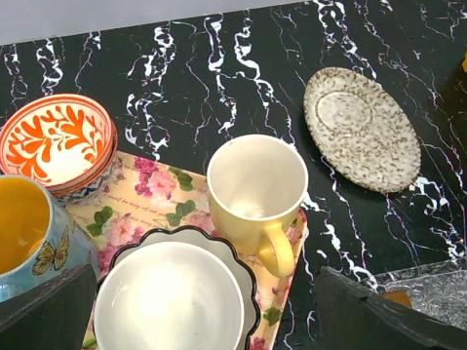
Estimate the actual length of the speckled dish seen at (360, 128). Answer in mm.
168 millimeters
Could a parallel gripper set to 200 millimeters close around the pale yellow mug? Yes or no?
yes
Which of the white bowl seen at (168, 318) and the speckled dish seen at (360, 128) is at the greater distance from the camera?
the speckled dish
i need the depth for the pale yellow mug
Answer in mm.
355 millimeters
Quick question, how long is the pale yellow mug, in mm?
103 millimeters
